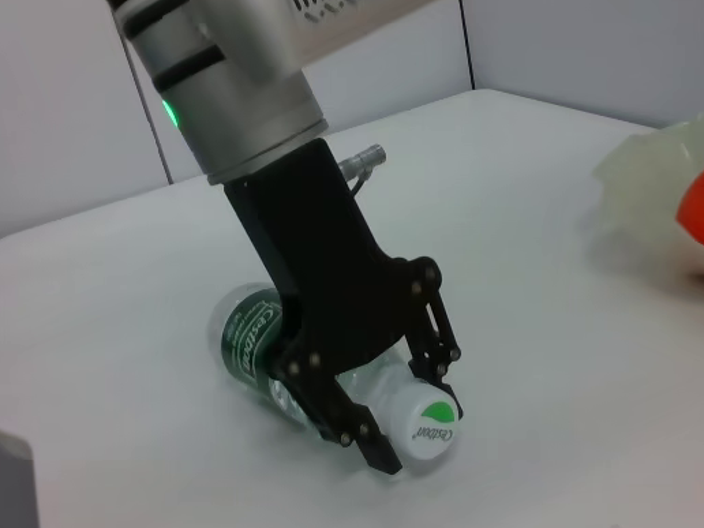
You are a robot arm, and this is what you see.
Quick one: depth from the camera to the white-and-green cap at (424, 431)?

Approx. 37.3 cm.

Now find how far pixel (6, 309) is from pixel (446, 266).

Approx. 37.4 cm.

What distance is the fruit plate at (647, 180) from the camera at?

Approx. 57.1 cm.

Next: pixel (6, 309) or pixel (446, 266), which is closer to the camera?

Pixel (446, 266).

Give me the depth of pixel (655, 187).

Approx. 57.3 cm.

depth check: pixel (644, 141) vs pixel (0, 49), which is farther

Pixel (0, 49).

